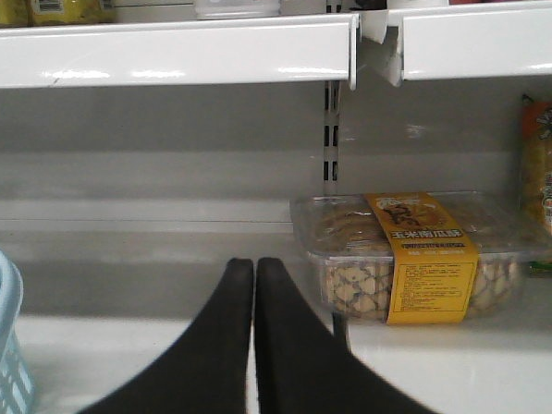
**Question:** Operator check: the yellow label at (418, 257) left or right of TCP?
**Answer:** right

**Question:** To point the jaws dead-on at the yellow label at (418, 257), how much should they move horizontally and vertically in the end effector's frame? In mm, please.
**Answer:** 145 mm right / 143 mm down

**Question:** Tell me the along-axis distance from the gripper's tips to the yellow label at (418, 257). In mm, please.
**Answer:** 251 mm

